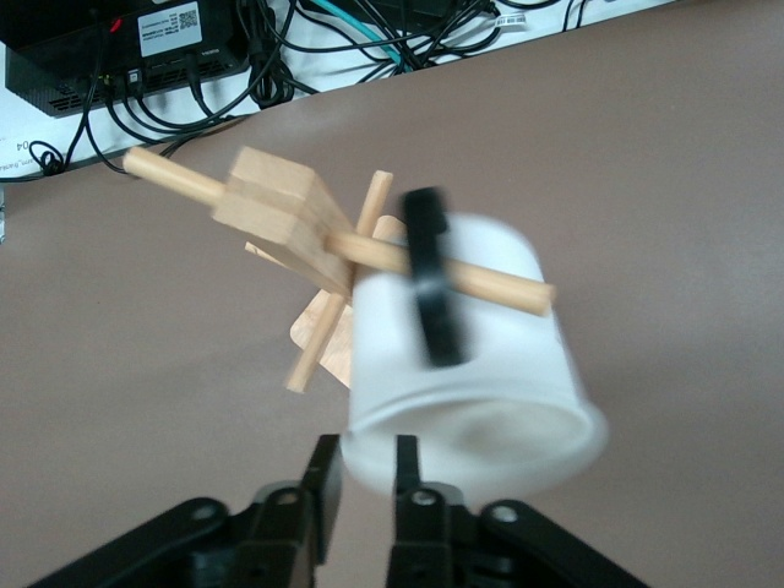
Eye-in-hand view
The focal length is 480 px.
Q1. How far apart are the fingertips and the handle?
A1. 7 centimetres

Q2. Figure out if the end effector must move up or down in its own image frame to point at the peg.
A2. up

Q3. Give me the side offset to the peg, measured from the fingertips.
A3. 4 centimetres to the right

